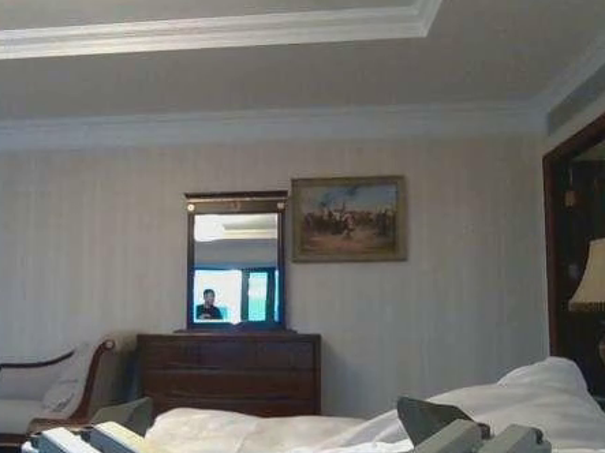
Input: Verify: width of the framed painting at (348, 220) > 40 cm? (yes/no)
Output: Yes
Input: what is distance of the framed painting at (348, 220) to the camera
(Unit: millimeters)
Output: I'd estimate 3773 mm.
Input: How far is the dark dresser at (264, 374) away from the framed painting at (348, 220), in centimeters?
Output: roughly 127.4 cm
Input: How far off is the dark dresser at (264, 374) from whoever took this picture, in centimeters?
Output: Approximately 326.8 cm.
